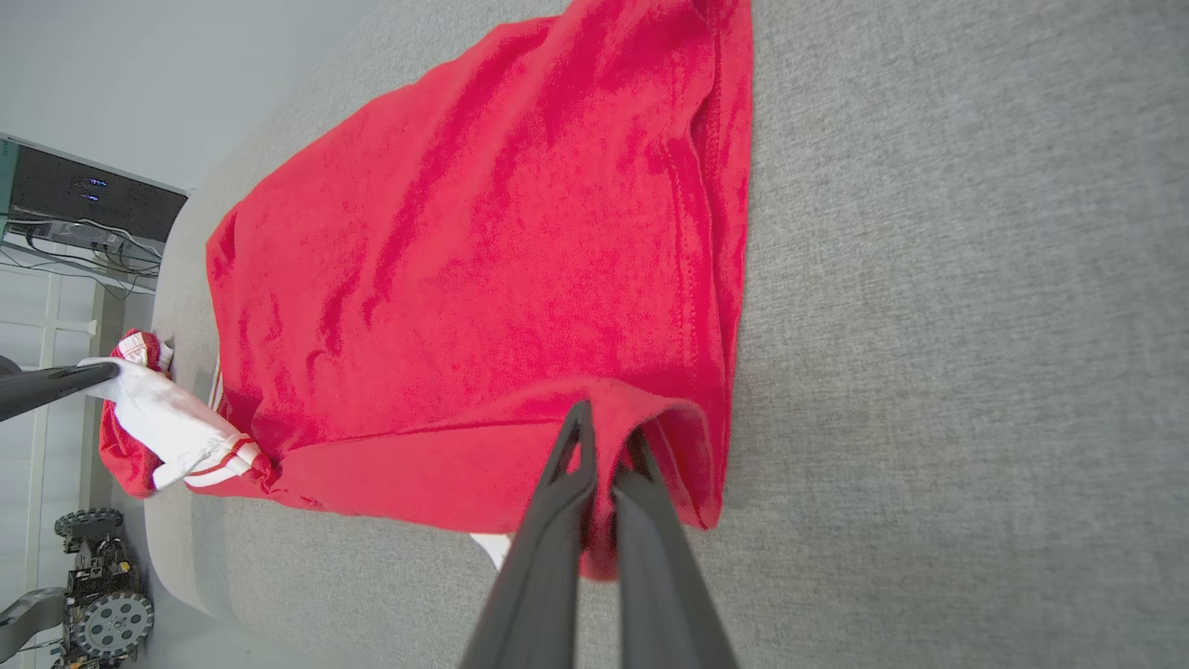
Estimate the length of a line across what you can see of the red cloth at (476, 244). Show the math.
Physical size ≈ 21.6 cm
Edge pixels: (465, 530), (484, 38)
Size in the image = sqrt((484 - 465)^2 + (530 - 38)^2) = 492 px
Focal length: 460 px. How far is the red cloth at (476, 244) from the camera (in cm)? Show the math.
Depth = focal length * physical size / size in the image = 460 * 21.6 / 492 = 20.2 cm
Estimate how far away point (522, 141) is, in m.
0.198
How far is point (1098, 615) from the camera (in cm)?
10.5
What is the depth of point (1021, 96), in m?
0.121
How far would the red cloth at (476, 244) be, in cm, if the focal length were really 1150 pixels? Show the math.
Depth = focal length * physical size / size in the image = 1150 * 21.6 / 492 = 50.5 cm
